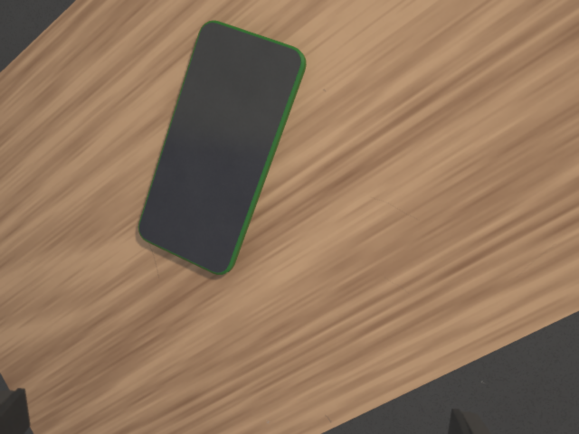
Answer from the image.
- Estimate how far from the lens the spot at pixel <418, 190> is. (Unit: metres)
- 0.290 metres.
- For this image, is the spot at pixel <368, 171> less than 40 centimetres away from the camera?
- Yes.
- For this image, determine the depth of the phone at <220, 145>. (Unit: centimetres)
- 31.4 centimetres.
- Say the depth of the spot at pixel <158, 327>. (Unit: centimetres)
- 34.9 centimetres.
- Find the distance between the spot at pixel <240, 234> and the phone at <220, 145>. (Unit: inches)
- 2.4 inches.
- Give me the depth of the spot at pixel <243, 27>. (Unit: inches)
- 12.3 inches.
